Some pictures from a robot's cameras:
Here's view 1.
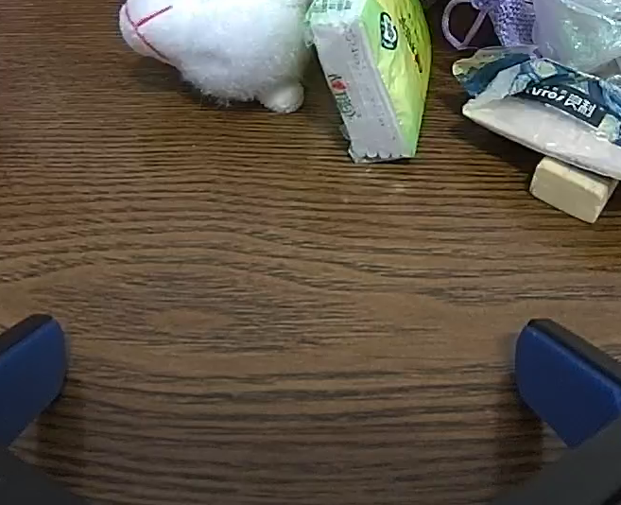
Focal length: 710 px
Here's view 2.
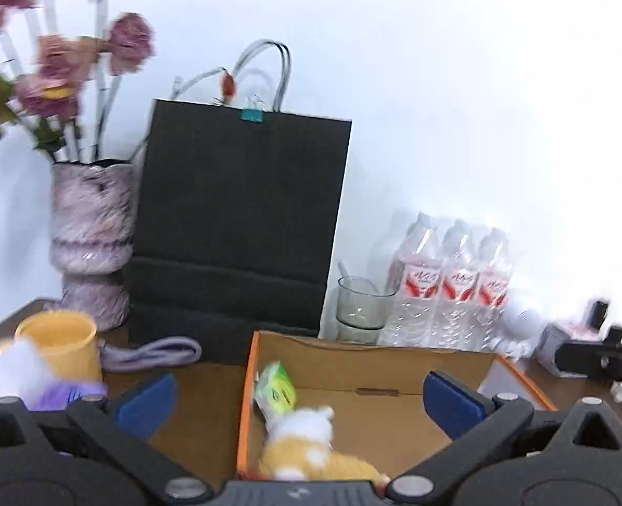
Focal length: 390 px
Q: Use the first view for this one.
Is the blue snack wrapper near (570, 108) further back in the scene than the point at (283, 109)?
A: No.
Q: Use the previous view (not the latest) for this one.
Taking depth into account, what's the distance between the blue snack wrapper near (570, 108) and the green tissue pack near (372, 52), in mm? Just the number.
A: 60
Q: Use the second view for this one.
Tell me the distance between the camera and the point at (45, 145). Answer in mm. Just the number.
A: 409
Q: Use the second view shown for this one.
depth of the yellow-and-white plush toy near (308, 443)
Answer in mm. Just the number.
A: 282
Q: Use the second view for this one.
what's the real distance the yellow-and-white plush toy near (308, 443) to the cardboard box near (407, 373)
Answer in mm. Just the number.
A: 220
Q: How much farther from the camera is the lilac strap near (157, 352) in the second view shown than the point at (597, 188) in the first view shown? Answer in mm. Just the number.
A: 257
